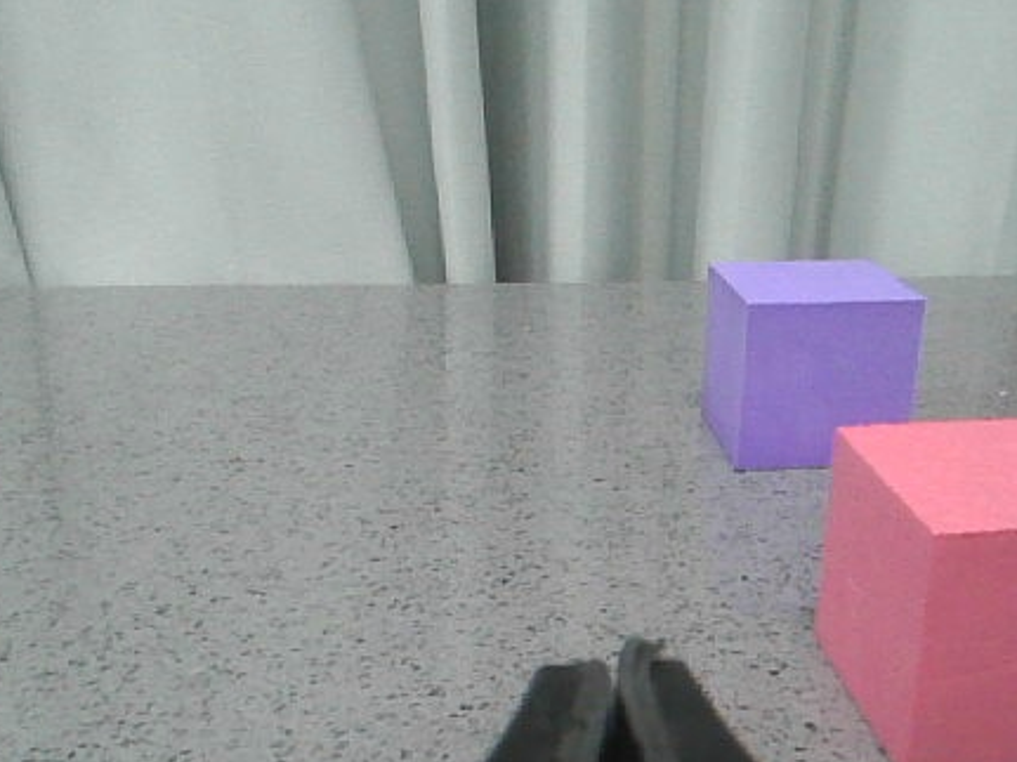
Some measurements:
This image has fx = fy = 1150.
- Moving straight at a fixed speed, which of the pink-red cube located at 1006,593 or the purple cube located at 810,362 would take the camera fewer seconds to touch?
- The pink-red cube
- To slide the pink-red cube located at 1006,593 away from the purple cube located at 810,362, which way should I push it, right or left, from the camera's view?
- Right
